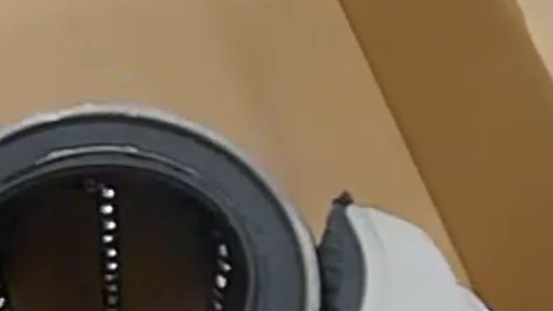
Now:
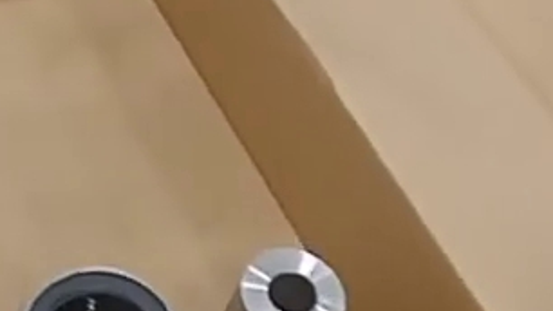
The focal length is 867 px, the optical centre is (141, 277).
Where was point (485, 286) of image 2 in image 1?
out of view
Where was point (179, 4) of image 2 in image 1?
out of view
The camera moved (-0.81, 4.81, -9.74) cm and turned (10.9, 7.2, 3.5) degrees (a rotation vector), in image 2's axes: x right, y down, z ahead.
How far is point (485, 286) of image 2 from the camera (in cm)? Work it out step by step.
Same point in image 1: out of view, so can't triangulate
Estimated depth: about 30.6 cm
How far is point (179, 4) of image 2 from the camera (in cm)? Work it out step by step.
Same point in image 1: out of view, so can't triangulate
Estimated depth: about 42.3 cm
